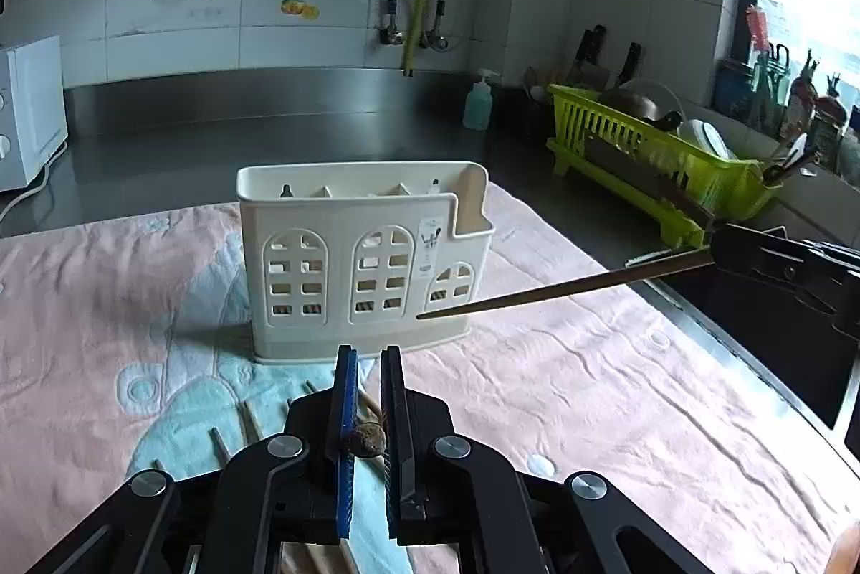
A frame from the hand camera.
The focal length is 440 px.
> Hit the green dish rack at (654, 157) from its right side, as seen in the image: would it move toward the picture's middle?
yes
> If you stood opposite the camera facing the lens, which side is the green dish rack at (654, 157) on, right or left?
left
